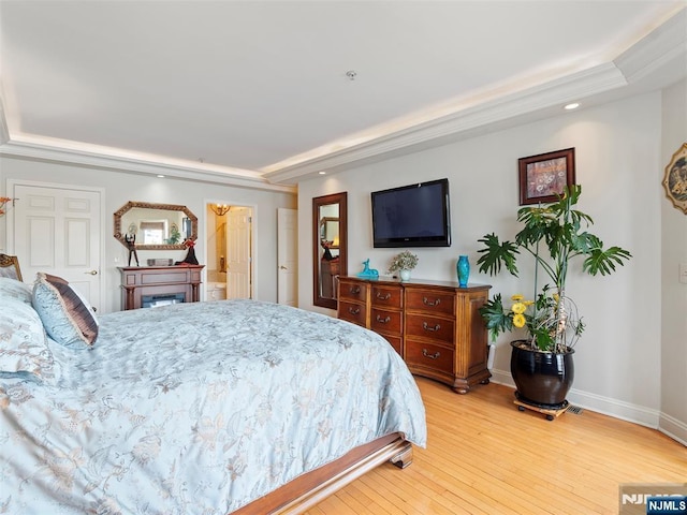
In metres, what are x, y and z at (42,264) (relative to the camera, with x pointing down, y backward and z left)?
(0.09, -4.37, 3.71)

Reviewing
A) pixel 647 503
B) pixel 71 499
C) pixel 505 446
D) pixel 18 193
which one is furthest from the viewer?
pixel 18 193

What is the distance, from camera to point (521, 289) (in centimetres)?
321

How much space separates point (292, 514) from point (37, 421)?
3.44ft

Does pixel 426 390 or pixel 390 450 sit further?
pixel 426 390

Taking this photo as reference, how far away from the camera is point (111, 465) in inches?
44.9

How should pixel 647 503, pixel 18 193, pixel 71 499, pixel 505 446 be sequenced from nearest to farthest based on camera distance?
pixel 71 499 < pixel 647 503 < pixel 505 446 < pixel 18 193

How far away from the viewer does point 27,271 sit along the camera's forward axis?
4.27 meters

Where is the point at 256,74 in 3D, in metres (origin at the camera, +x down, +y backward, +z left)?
(-1.37, -2.66, 0.66)

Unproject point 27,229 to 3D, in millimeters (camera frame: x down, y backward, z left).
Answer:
(-343, -4277, 3810)

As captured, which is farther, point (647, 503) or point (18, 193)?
point (18, 193)

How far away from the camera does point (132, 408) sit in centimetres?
121

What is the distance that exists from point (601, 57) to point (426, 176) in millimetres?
1794

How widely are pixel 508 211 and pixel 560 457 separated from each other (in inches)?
79.8

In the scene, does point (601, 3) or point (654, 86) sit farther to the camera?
point (654, 86)

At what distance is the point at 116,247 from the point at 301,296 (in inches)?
107

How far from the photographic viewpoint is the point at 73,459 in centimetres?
109

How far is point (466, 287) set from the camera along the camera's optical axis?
3.21m

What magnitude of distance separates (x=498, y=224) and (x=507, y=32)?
1.67 m

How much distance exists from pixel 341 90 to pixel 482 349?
2.62m

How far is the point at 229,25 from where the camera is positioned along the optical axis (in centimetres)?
209

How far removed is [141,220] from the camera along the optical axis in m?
5.12

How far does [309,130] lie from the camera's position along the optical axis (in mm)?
3902
